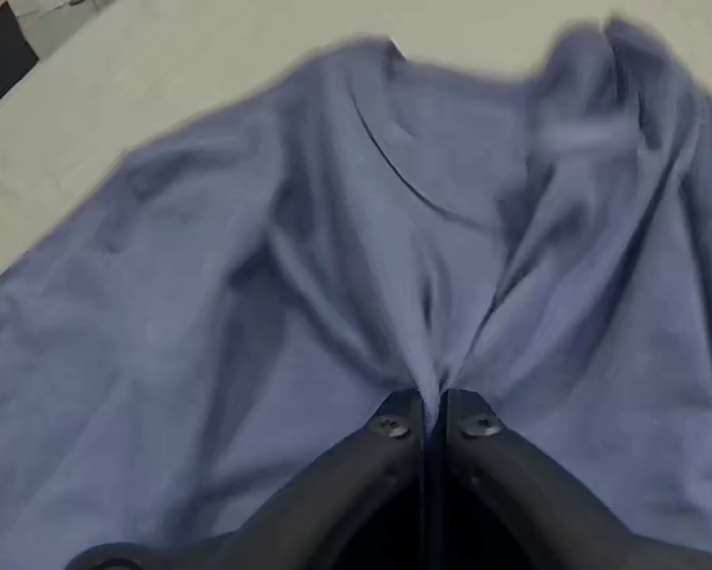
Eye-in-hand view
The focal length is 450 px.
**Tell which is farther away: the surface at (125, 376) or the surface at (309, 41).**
The surface at (309, 41).

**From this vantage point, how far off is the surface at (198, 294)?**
17.7 cm.

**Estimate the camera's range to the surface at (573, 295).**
14.8 cm.

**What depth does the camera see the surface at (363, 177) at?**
18.1 cm.

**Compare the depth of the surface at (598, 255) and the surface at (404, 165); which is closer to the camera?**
The surface at (598, 255).

